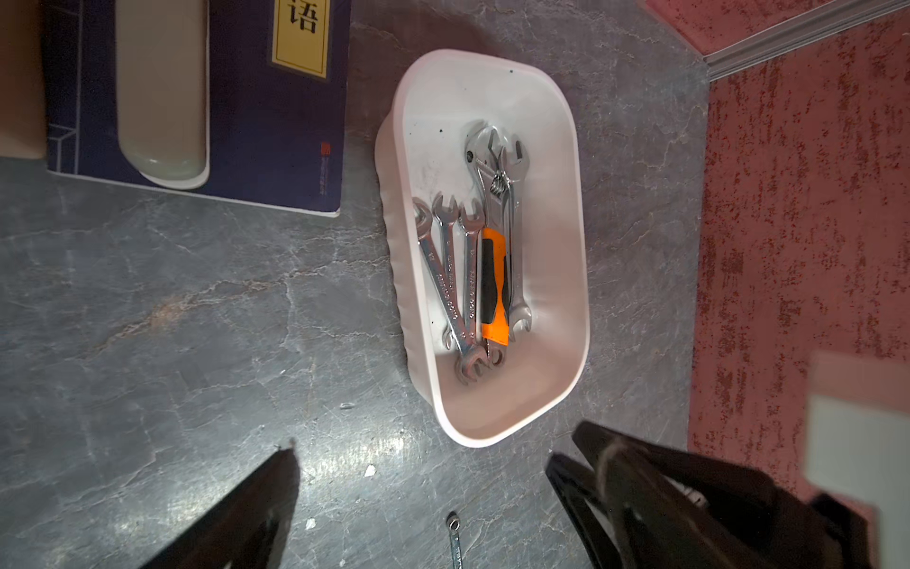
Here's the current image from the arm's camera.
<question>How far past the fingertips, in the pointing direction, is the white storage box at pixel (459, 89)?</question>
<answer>roughly 20.6 cm</answer>
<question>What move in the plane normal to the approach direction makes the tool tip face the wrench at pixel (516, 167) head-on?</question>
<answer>right 6.0 cm, up 4.4 cm</answer>
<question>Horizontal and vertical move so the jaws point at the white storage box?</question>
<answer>right 0.6 cm, up 10.0 cm</answer>
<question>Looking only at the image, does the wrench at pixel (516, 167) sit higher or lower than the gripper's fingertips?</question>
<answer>higher</answer>
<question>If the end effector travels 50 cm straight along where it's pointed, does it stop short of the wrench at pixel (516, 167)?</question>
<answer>no</answer>
